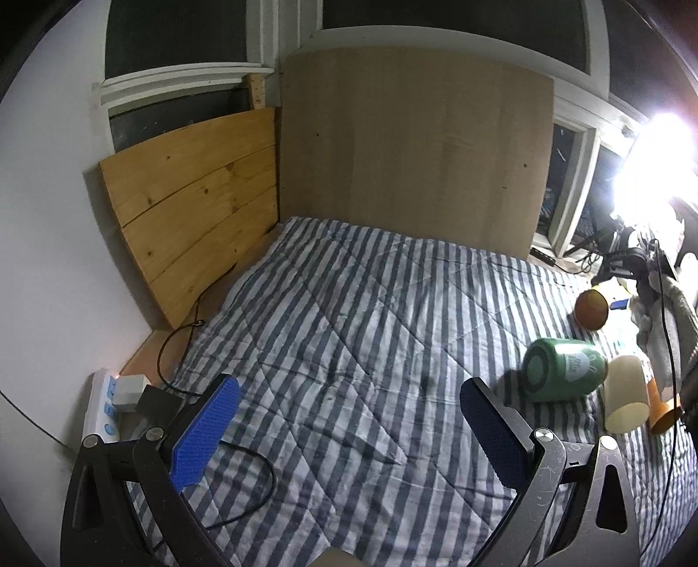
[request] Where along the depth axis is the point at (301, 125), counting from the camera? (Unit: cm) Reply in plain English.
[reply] The depth is 50.2 cm.
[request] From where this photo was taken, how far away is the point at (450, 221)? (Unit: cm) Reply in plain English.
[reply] The camera is 50.7 cm from the point at (450, 221).
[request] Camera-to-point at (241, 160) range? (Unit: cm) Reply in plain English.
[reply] Depth: 44.6 cm.
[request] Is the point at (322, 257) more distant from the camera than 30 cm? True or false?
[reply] true
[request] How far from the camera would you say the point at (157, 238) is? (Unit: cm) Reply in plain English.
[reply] 30.8 cm or so.
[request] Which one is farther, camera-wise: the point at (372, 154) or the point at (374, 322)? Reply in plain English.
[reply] I'd go with the point at (372, 154).
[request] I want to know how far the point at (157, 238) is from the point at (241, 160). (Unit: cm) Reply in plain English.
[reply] 23.7 cm or so.
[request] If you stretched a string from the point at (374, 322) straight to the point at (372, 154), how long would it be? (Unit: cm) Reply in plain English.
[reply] 34.9 cm or so.
